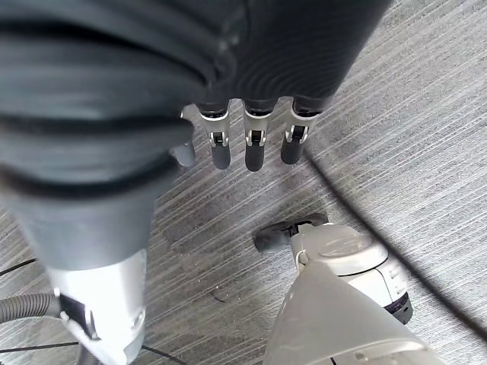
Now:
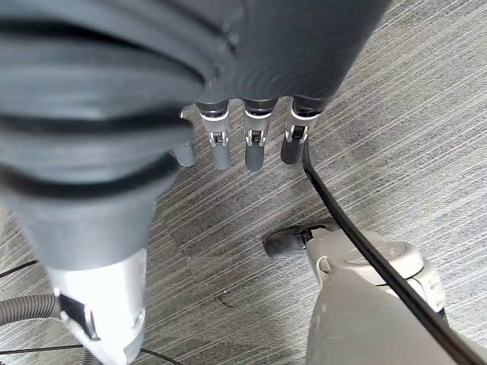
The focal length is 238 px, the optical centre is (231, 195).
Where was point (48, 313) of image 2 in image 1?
[43, 312]
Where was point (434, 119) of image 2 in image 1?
[411, 118]
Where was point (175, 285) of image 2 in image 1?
[168, 282]
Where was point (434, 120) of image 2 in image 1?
[411, 119]
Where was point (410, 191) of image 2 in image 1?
[390, 186]
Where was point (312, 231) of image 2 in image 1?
[298, 226]
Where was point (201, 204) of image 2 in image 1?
[192, 202]
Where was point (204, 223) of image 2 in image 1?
[195, 221]
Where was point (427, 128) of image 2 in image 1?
[405, 127]
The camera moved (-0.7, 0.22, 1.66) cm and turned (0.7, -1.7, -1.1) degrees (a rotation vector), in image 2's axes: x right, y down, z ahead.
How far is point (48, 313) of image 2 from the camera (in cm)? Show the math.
Same point in image 1: (43, 312)
Lens distortion: small
Corrected for the turn = (43, 312) rotated by (-0.7, 1.7, 1.1) degrees = (51, 309)
Disparity in y = 309 - 313 = -4 px, too small to triangulate
Depth by eye ≈ 76.0 cm
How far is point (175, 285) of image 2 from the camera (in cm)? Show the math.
Same point in image 1: (168, 282)
Lens distortion: small
Corrected for the turn = (168, 282) rotated by (-0.7, 1.7, 1.1) degrees = (174, 283)
Disparity in y = 283 - 285 = -2 px, too small to triangulate
Depth by eye ≈ 63.5 cm
